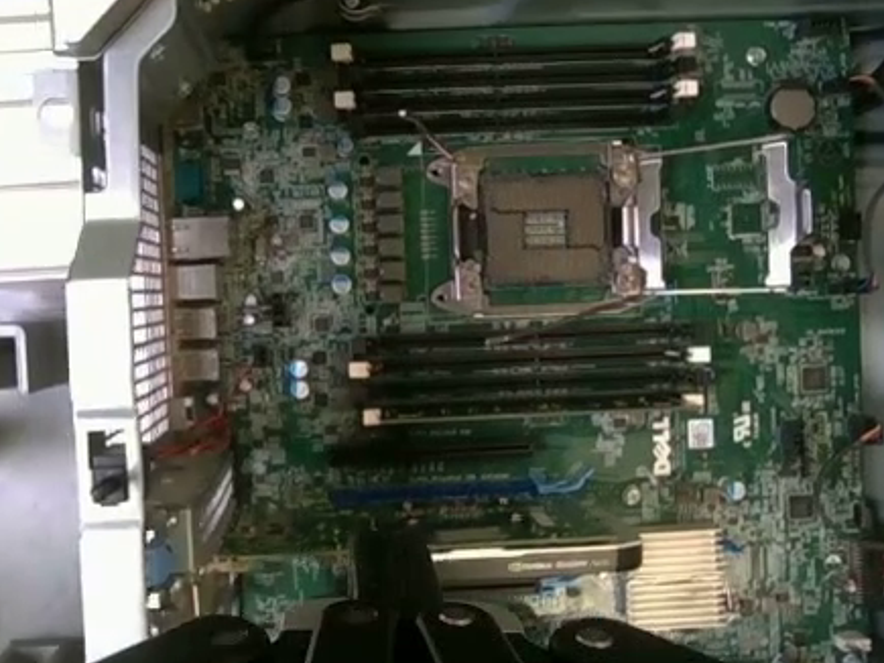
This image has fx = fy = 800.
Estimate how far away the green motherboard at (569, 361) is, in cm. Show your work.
True span ≈ 30.1 cm
Edges: (192, 373), (859, 353)
Apparent span = √((859 − 192)² + (373 − 353)²) = 667 px
Depth = focal length × true span / apparent span = 800 × 30.1 / 667 = 36.1 cm
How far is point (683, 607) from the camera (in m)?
0.354
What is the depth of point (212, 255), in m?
0.330
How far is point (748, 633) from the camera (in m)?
0.363
